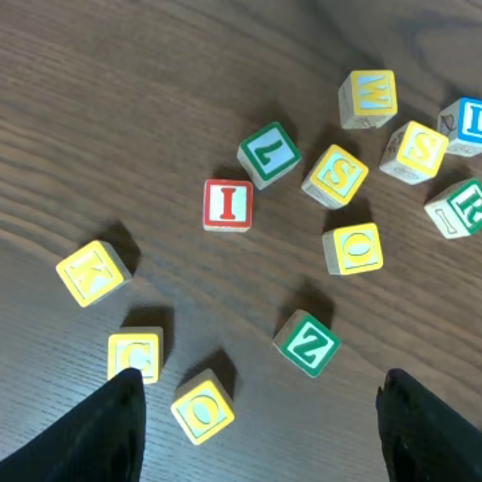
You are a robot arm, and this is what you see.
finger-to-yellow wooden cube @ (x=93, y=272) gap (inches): 8
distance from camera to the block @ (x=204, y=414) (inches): 10
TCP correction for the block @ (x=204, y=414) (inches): left 1 / down 5
